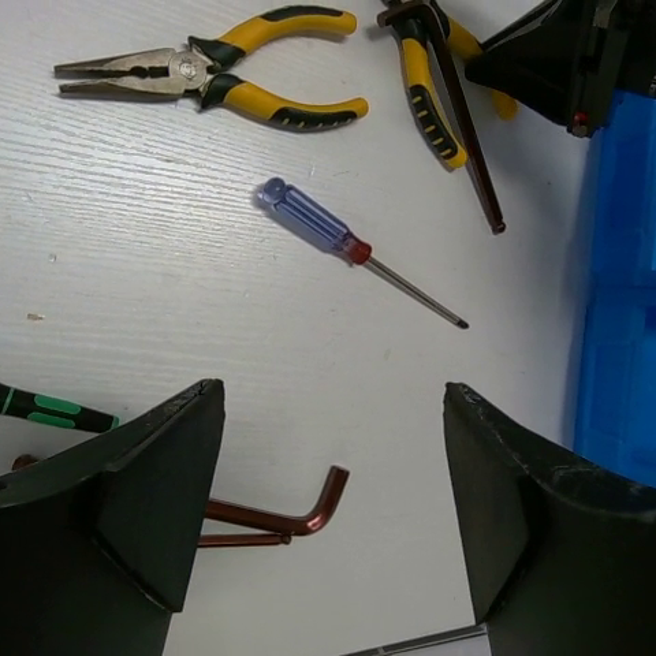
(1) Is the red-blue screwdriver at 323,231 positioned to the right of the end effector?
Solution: no
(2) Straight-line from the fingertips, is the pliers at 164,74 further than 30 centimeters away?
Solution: no
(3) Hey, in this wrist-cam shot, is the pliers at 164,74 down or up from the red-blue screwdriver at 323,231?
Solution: up
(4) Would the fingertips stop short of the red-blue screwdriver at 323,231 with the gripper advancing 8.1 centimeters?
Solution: yes
